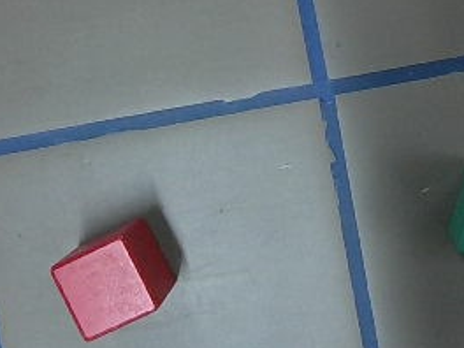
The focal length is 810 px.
The red block at pixel (116,278) is roughly 65 millimetres across.
